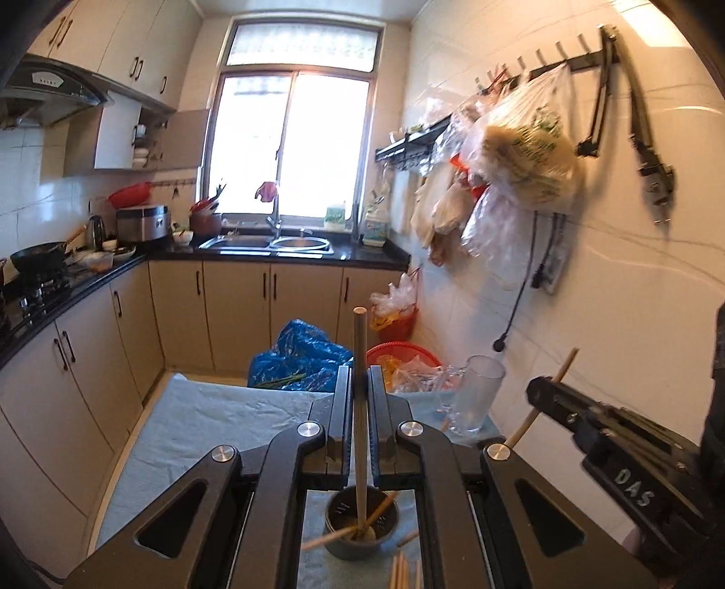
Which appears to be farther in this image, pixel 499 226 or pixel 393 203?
pixel 393 203

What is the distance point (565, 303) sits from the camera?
0.487 meters

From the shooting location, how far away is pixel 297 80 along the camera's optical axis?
148.2 centimetres

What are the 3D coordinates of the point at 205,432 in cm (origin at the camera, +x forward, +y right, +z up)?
(40.1, -27.5, -23.2)

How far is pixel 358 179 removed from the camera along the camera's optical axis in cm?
180.6

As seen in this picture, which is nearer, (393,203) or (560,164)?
(560,164)

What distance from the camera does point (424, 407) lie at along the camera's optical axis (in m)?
0.565

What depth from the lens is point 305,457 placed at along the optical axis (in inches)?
2.75

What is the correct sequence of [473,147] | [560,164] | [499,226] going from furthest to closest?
[499,226] → [473,147] → [560,164]

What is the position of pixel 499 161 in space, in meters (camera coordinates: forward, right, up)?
(0.444, 0.271, 0.272)

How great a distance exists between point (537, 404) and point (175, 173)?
2.144 metres

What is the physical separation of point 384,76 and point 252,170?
1158 millimetres

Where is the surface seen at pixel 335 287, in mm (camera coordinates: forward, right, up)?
(1429, -127, 76)

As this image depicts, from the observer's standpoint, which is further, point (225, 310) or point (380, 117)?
point (380, 117)

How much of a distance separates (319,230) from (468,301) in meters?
1.241

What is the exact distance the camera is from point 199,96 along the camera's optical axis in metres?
1.288

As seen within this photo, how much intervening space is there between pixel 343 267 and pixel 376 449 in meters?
1.347

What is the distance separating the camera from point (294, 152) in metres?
1.689

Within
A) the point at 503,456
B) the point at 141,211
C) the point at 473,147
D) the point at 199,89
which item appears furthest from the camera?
the point at 199,89

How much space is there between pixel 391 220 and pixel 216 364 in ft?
4.506

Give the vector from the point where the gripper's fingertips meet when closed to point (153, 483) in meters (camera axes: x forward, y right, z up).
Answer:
(0.137, -0.317, -0.244)

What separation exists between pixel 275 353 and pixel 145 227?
1039mm

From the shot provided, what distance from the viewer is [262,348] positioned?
1.485 metres

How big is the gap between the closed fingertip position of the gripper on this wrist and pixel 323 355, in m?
0.737

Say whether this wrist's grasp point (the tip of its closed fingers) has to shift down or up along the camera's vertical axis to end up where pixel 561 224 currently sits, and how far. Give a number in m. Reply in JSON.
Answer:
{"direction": "up", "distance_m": 0.207}

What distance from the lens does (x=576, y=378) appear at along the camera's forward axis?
1.430 ft

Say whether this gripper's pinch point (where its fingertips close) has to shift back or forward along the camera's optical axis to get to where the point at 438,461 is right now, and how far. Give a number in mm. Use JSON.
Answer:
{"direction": "back", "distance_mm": 67}
